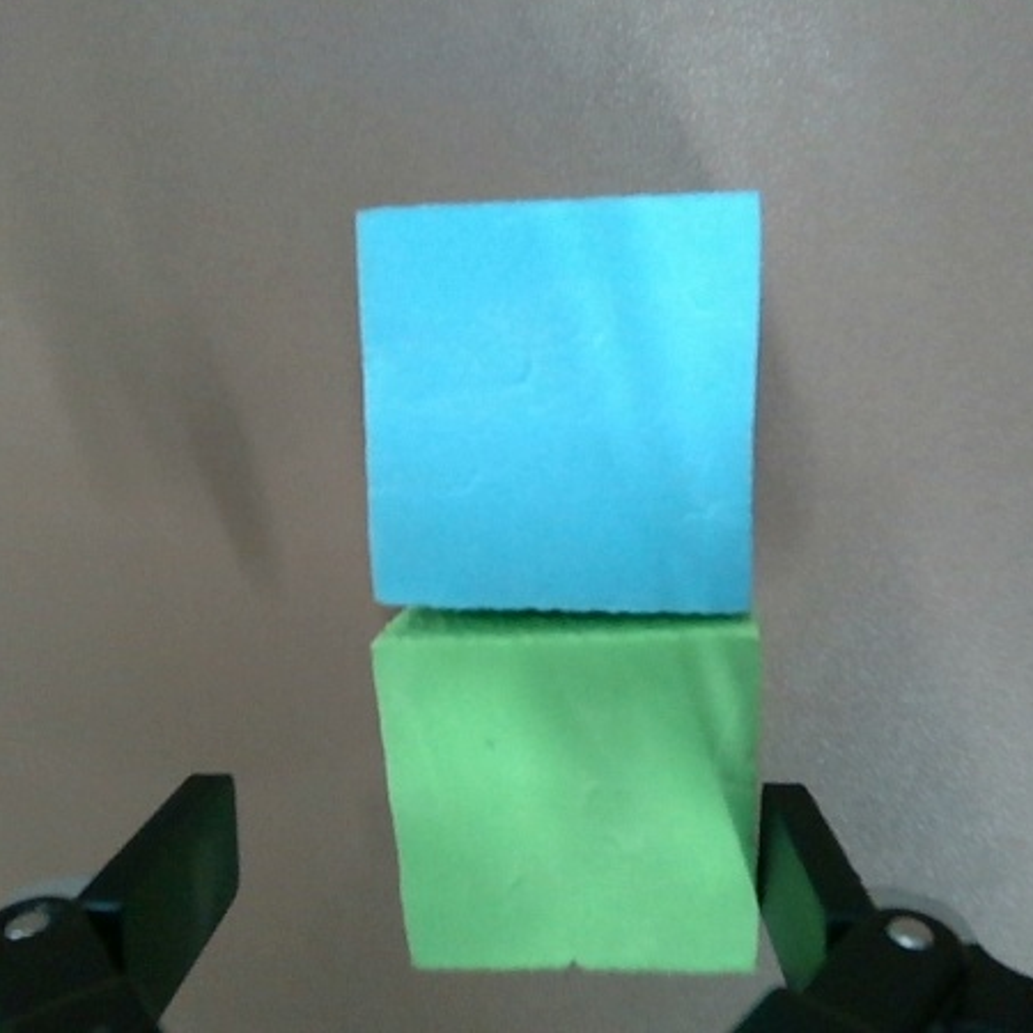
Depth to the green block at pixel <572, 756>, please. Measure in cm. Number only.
14

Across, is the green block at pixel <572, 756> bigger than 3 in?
No.

